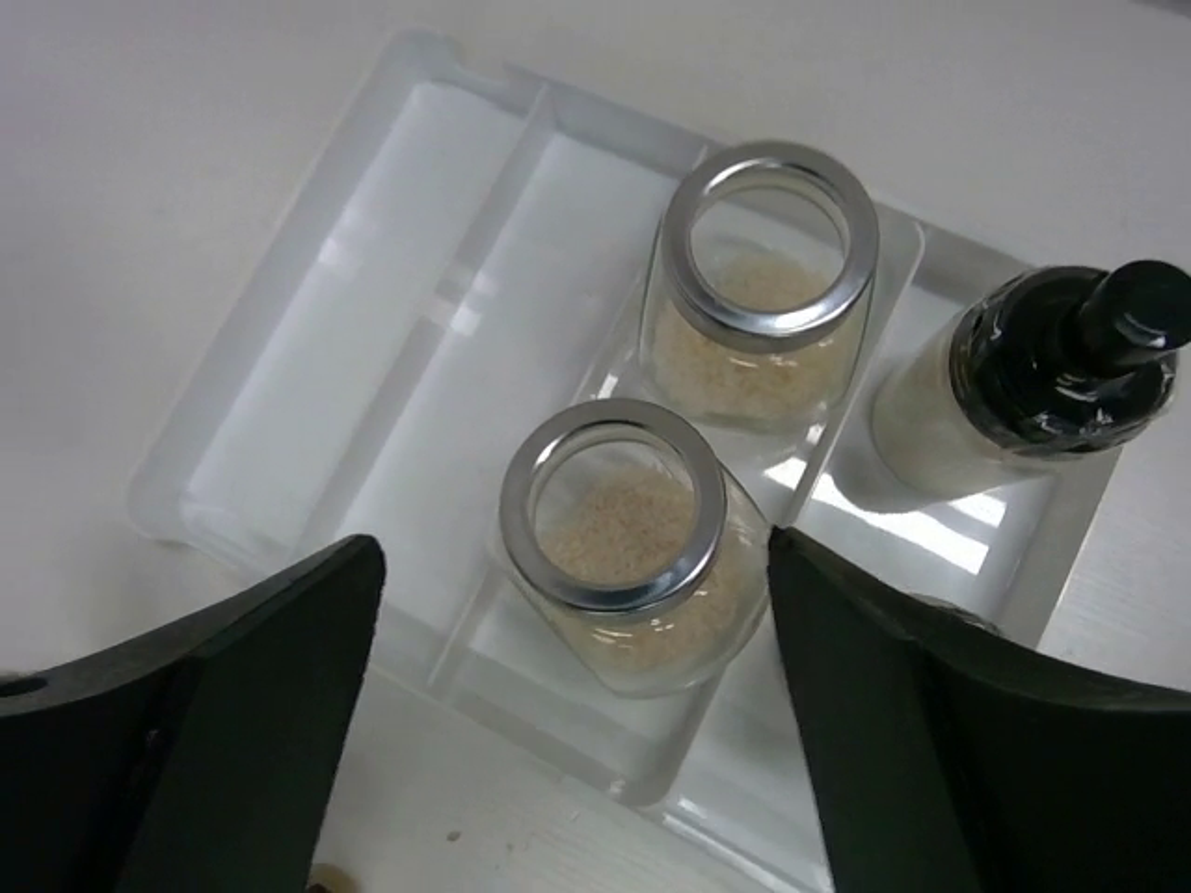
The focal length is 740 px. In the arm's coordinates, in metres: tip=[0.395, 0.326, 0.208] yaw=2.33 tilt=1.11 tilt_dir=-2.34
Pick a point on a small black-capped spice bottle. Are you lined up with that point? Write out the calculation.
Small black-capped spice bottle: pixel (1048, 373)
Where the gripper would land, going straight down: (602, 571)
Gap right in the image ≈ 0.129 m
Gap up in the image ≈ 0.054 m
Image right, in the arm's axes = (cos(yaw), sin(yaw)) = (cos(2.33), sin(2.33)) = (-0.688, 0.725)
Image up, in the arm's axes = (-sin(yaw), cos(yaw)) = (-0.725, -0.688)
Move = gap right * image right + gap up * image up = 0.129 * (-0.688, 0.725) + 0.054 * (-0.725, -0.688) = (-0.128, 0.056) m
Goal = tip + move = (0.395, 0.326) + (-0.128, 0.056) = (0.267, 0.382) m
Distance to move = sqrt((-0.128)^2 + 0.056^2) = 0.140 m
Lined up (within 0.02 m)? 0.140 >= 0.02, so no
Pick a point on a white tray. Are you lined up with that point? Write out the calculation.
White tray: pixel (443, 293)
Where the gripper would land, going straight down: (602, 571)
Gap right in the image ≈ -0.084 m
Gap up in the image ≈ 0.140 m
Image right, in the arm's axes = (cos(yaw), sin(yaw)) = (cos(2.33), sin(2.33)) = (-0.688, 0.725)
Image up, in the arm's axes = (-sin(yaw), cos(yaw)) = (-0.725, -0.688)
Move = gap right * image right + gap up * image up = -0.084 * (-0.688, 0.725) + 0.140 * (-0.725, -0.688) = (-0.044, -0.157) m
Goal = tip + move = (0.395, 0.326) + (-0.044, -0.157) = (0.351, 0.169) m
Distance to move = sqrt((-0.044)^2 + (-0.157)^2) = 0.163 m
Lined up (within 0.02 m)? 0.163 >= 0.02, so no
